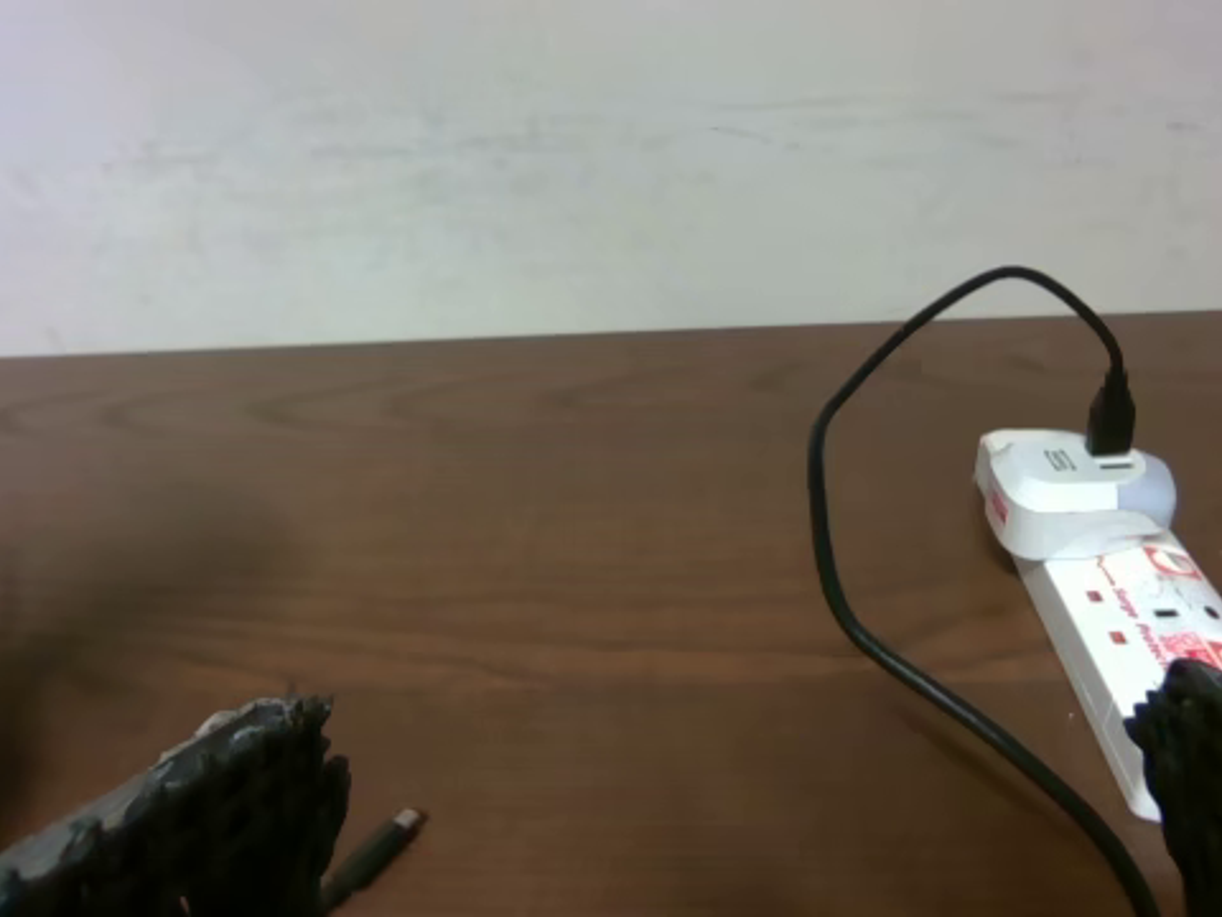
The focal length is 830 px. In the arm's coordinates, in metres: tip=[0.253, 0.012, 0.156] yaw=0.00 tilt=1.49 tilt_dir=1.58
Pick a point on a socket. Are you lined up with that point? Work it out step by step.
Socket: pixel (1149, 612)
Going straight down, the gripper lands: below the image
Error right in the image ~ 0.150 m
Error up in the image ~ 0.165 m
Image right, in the arm's axes = (cos(yaw), sin(yaw)) = (cos(0.00), sin(0.00)) = (1.000, 0.000)
Image up, in the arm's axes = (-sin(yaw), cos(yaw)) = (0.000, 1.000)
Move = error right * image right + error up * image up = 0.150 * (1.000, 0.000) + 0.165 * (0.000, 1.000) = (0.150, 0.165) m
New position = tip + move = (0.253, 0.012) + (0.150, 0.165) = (0.403, 0.177) m
Length of the move = sqrt(0.150**2 + 0.165**2) = 0.223 m
Lined up (within 0.02 m)? 0.223 >= 0.02, so no
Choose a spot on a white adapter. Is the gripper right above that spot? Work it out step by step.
White adapter: pixel (1073, 485)
Going straight down, the gripper lands: below the image
Error right in the image ~ 0.133 m
Error up in the image ~ 0.207 m
Image right, in the arm's axes = (cos(yaw), sin(yaw)) = (cos(0.00), sin(0.00)) = (1.000, 0.000)
Image up, in the arm's axes = (-sin(yaw), cos(yaw)) = (0.000, 1.000)
Move = error right * image right + error up * image up = 0.133 * (1.000, 0.000) + 0.207 * (0.000, 1.000) = (0.133, 0.207) m
New position = tip + move = (0.253, 0.012) + (0.133, 0.207) = (0.386, 0.219) m
Length of the move = sqrt(0.133**2 + 0.207**2) = 0.246 m
Lined up (within 0.02 m)? 0.246 >= 0.02, so no
